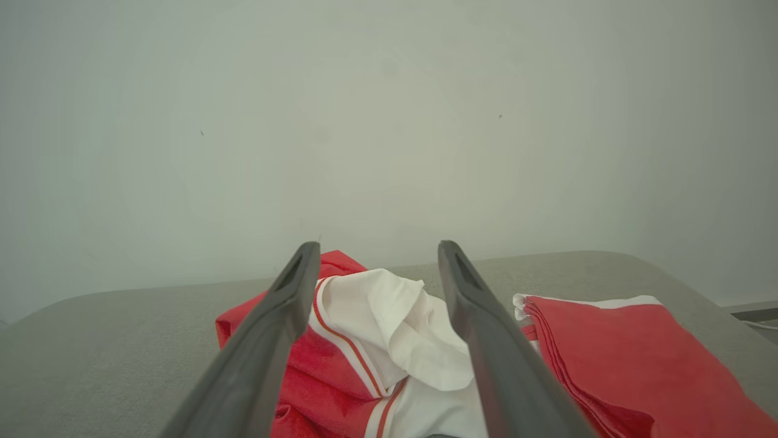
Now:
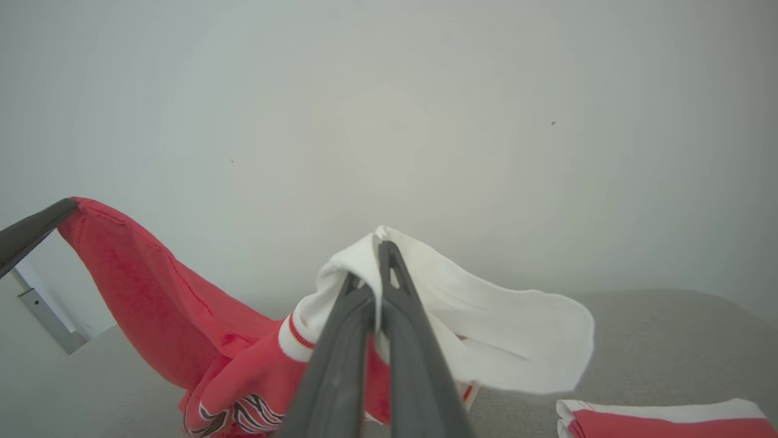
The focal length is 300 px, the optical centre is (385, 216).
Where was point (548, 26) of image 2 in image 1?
[491, 34]
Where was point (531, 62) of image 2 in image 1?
[478, 61]
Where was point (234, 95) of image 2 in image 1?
[205, 68]
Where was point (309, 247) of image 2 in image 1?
[270, 224]
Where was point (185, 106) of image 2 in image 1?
[148, 74]
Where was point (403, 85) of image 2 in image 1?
[371, 71]
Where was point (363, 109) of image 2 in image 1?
[334, 90]
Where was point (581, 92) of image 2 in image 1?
[515, 89]
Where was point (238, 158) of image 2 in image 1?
[202, 131]
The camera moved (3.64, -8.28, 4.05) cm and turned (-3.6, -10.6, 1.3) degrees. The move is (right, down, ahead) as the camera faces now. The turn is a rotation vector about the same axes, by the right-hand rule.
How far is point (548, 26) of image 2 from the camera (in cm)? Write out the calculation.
Same point in image 1: (491, 34)
Lens distortion: small
With the camera's turn undone = (491, 34) rotated by (3.6, 10.6, -1.3) degrees = (560, -15)
Parallax in y = -15 - 26 = -41 px
Pixels from centre = -15 - 216 = -231 px
Depth = (focal length * move down - pixels from centre * move ahead) / parallax = (300 * (-8.28) - (-231) * 4.05) / (-41) = (-2484 - (-935.55)) / (-41) = -1548.45 / (-41) = 37.8 cm
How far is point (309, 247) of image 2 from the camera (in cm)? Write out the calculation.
Same point in image 1: (270, 224)
Lens distortion: small
With the camera's turn undone = (270, 224) rotated by (3.6, 10.6, -1.3) degrees = (330, 207)
Parallax in y = 207 - 247 = -40 px
Pixels from centre = 207 - 216 = -9 px
Depth = (focal length * move down - pixels from centre * move ahead) / parallax = (300 * (-8.28) - (-9) * 4.05) / (-40) = (-2484 - (-36.45)) / (-40) = -2447.55 / (-40) = 61.2 cm
